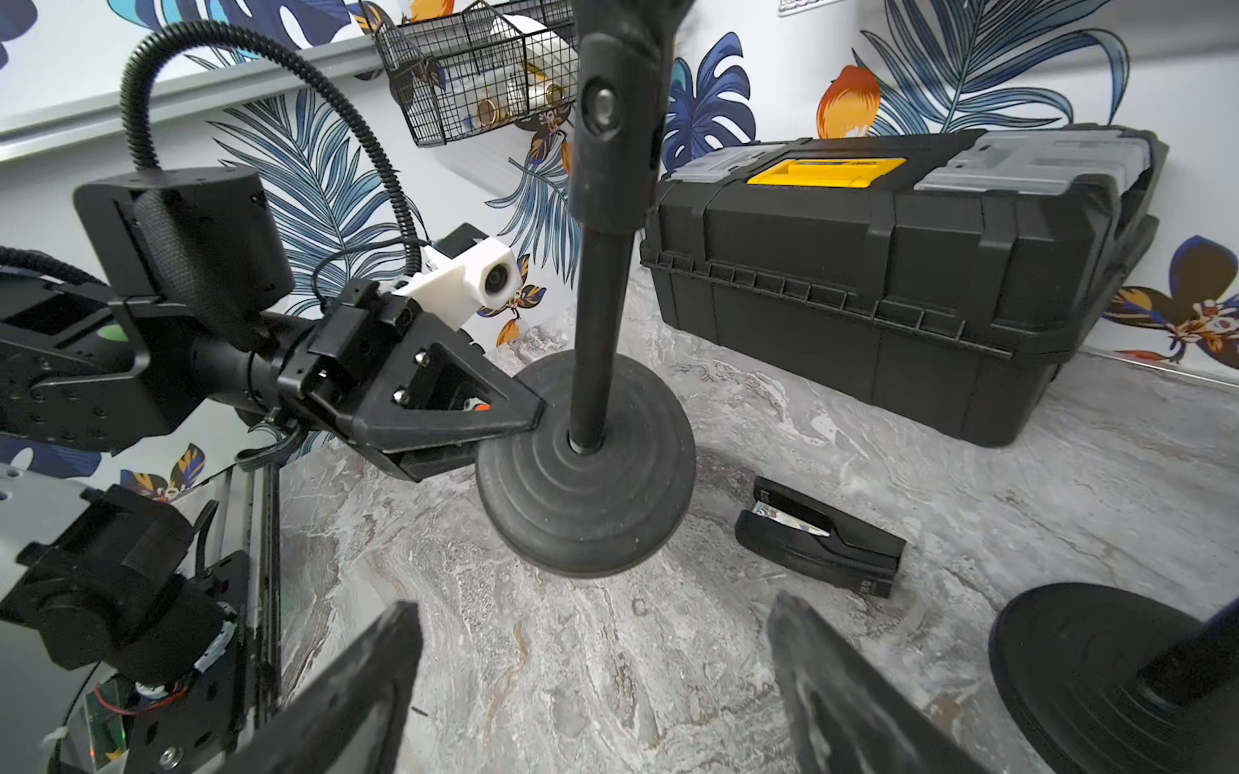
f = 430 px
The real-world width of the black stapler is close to 4.9 centimetres.
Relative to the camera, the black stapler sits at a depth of 29.8 centimetres.
